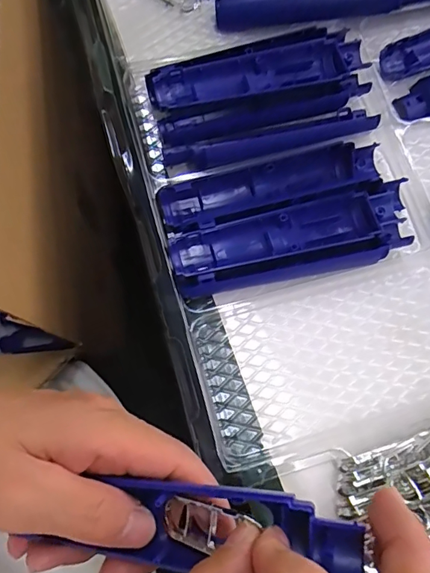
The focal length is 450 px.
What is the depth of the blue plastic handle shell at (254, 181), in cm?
34.0
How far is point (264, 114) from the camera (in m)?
0.343
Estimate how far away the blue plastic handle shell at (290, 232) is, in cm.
33.1
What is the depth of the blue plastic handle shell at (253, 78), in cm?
35.0
